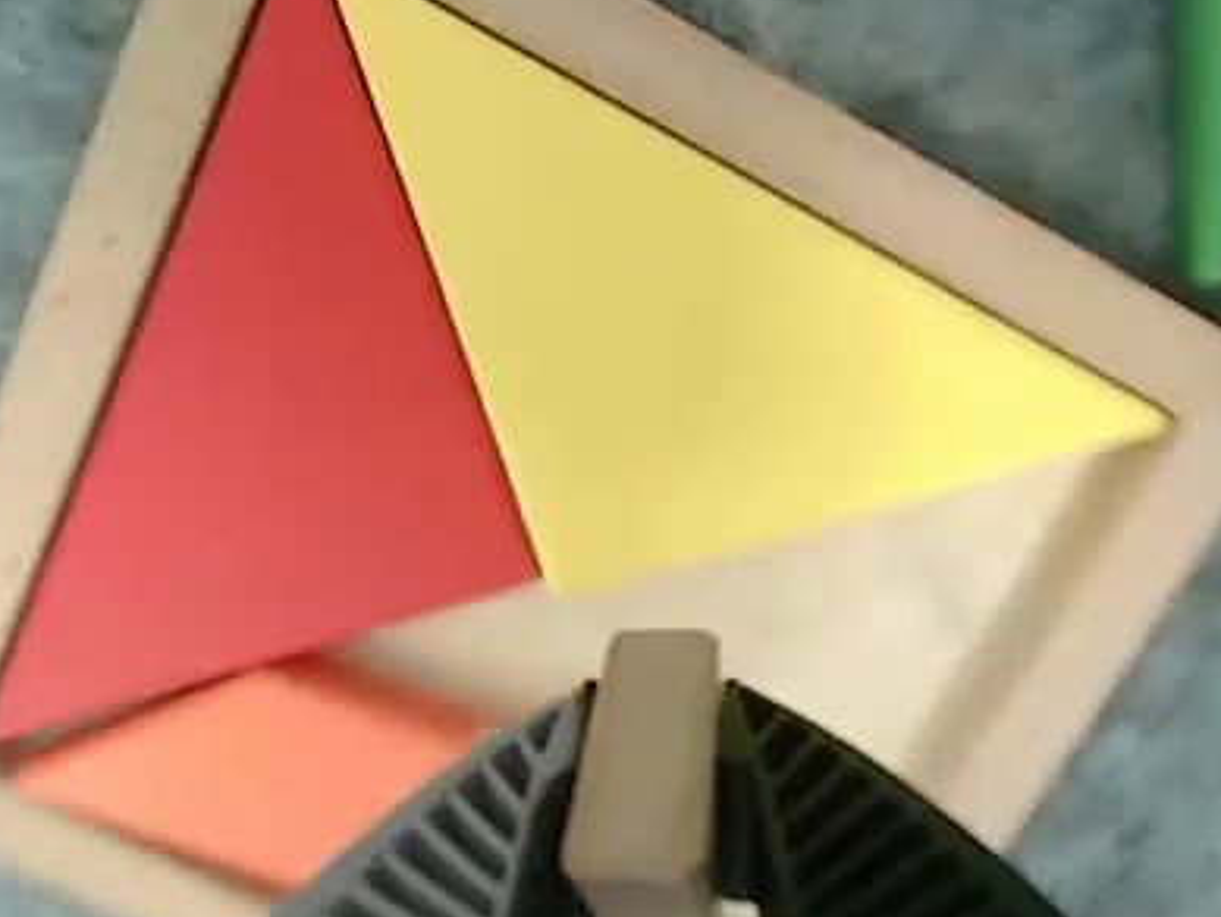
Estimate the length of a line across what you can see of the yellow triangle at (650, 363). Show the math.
Actual span ≈ 4.6 cm
Edge pixels: (540, 561), (751, 183)
Span in the image = √((751 - 540)² + (561 - 183)²) = 433 px
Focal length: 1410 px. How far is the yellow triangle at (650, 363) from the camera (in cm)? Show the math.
Distance from the camera = focal length × actual span / span in the image = 1410 × 4.6 / 433 = 15.0 cm
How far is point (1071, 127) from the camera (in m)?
0.150
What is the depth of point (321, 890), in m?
0.098
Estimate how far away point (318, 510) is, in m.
0.154
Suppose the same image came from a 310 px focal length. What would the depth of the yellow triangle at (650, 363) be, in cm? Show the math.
Distance from the camera = focal length × actual span / span in the image = 310 × 4.6 / 433 = 3.3 cm
